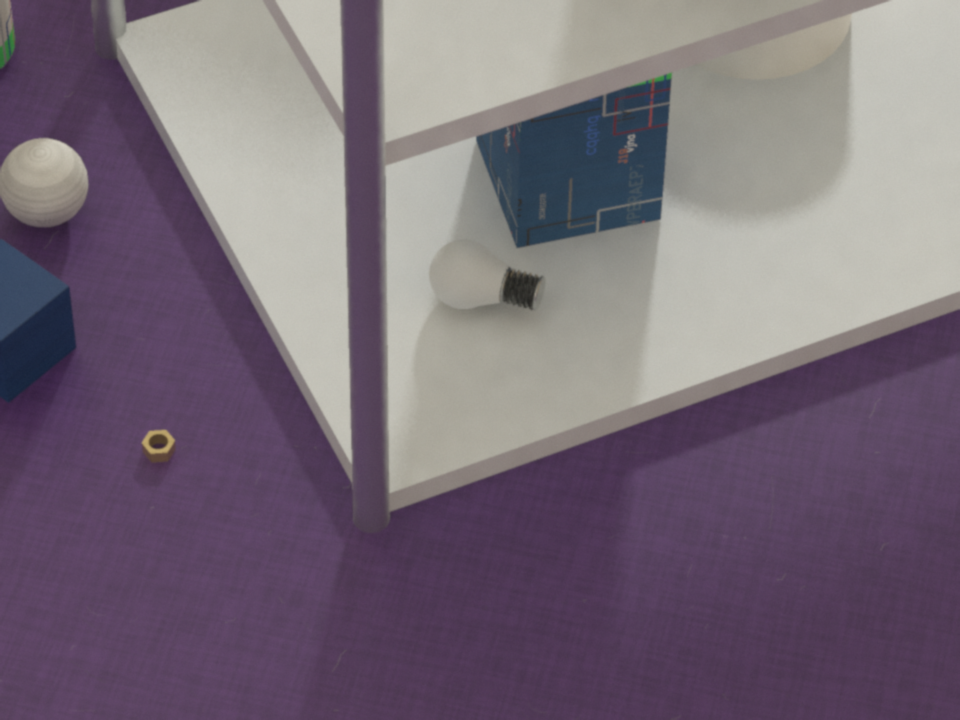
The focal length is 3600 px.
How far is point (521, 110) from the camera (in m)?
1.425
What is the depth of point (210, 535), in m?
1.576
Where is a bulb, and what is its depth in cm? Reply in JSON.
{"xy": [481, 278], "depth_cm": 162.3}
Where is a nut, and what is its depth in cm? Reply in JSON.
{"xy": [157, 439], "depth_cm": 160.7}
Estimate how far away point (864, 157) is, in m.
1.708
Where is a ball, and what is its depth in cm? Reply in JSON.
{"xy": [43, 182], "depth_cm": 166.0}
